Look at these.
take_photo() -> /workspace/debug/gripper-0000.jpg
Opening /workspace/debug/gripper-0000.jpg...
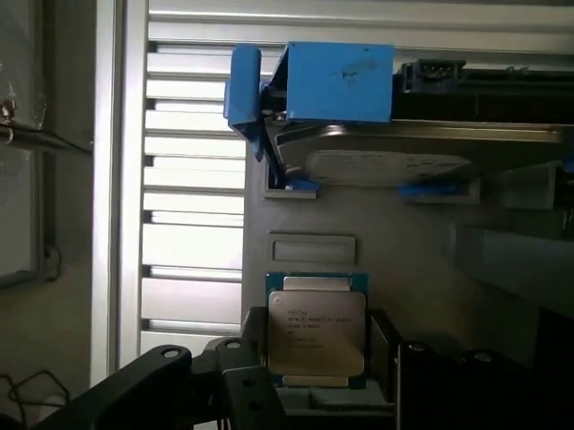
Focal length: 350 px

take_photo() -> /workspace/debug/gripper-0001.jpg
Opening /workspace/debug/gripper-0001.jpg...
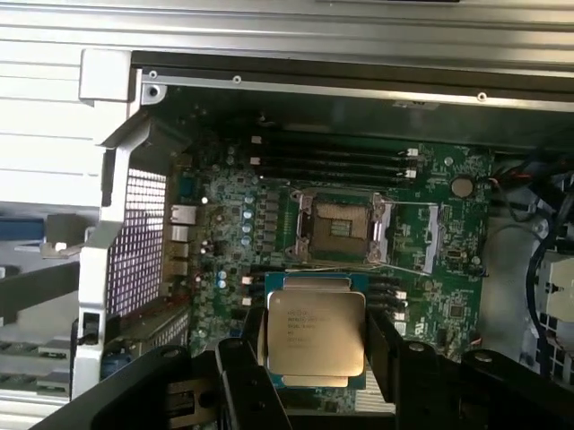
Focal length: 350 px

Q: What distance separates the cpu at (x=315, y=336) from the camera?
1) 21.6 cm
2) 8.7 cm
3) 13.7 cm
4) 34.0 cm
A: 3
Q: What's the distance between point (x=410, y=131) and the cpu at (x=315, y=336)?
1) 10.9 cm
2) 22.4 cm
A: 2
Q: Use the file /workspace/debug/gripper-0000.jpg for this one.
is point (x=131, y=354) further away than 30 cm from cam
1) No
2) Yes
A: 1
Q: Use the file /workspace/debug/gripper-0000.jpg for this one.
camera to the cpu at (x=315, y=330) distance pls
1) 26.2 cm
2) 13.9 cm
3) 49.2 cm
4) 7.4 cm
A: 2
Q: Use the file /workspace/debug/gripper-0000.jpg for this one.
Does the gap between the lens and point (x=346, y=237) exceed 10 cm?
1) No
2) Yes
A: 2
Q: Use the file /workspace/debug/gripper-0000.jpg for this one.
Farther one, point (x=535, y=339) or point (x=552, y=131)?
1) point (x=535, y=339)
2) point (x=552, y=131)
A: 1
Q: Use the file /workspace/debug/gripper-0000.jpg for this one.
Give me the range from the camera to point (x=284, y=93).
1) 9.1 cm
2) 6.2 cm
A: 1
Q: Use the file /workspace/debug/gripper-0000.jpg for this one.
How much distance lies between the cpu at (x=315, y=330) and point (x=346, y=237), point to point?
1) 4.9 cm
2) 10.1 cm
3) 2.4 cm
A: 2
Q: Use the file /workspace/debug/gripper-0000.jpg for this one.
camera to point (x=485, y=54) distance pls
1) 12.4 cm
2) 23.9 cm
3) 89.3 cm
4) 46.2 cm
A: 2
